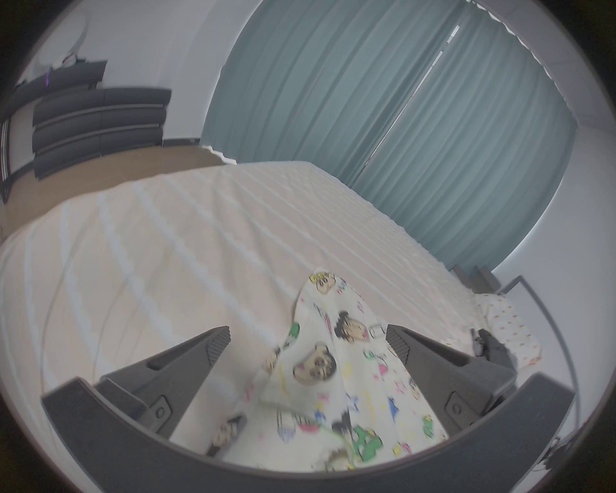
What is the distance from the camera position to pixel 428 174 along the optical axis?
101.8cm

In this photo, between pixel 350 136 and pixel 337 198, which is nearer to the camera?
pixel 337 198

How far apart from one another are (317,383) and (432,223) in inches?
58.49

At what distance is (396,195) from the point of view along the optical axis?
3.871ft

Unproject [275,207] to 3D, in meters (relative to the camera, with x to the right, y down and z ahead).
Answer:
(-0.077, -0.095, 0.400)

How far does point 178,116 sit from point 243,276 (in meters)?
1.946

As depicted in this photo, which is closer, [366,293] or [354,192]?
[366,293]

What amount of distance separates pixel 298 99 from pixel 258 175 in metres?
1.123

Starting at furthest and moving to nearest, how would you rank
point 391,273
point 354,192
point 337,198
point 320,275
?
point 354,192, point 337,198, point 391,273, point 320,275

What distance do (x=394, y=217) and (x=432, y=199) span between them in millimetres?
344

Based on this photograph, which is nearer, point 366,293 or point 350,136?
point 366,293

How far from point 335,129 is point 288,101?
0.472m

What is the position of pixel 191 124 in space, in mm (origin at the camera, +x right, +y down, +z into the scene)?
(-1252, -1315, 1311)

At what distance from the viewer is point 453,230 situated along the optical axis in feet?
3.673

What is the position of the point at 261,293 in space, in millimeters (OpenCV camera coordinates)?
(-61, 64, 215)

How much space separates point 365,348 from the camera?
0.216 metres

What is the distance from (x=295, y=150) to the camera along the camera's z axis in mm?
1279

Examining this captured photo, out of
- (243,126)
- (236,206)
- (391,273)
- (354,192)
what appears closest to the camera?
(236,206)

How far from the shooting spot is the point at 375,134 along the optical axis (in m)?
1.024

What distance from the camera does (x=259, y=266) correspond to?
0.245 metres

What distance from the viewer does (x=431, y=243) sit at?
1.240 m

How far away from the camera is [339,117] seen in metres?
1.051

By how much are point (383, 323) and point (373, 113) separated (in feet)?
4.418
